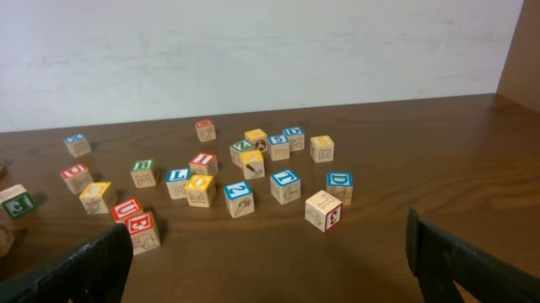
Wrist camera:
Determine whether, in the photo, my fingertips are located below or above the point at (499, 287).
Above.
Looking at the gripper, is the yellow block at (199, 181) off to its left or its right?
Left.
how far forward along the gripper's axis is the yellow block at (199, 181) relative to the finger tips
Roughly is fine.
~23 cm.
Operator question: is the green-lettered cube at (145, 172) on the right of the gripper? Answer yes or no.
No.
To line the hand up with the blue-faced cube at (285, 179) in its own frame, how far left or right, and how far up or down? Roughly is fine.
Right: 2 cm, then down: 11 cm.
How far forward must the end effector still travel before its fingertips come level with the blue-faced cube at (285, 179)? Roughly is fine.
~23 cm.
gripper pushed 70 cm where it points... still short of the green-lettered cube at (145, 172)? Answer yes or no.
No.
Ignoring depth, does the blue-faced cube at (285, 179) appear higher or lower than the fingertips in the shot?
Higher.
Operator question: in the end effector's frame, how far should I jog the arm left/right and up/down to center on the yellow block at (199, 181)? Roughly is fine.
Left: 9 cm, then down: 11 cm.
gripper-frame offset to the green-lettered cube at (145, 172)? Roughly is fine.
Left: 18 cm, then down: 12 cm, then forward: 27 cm.
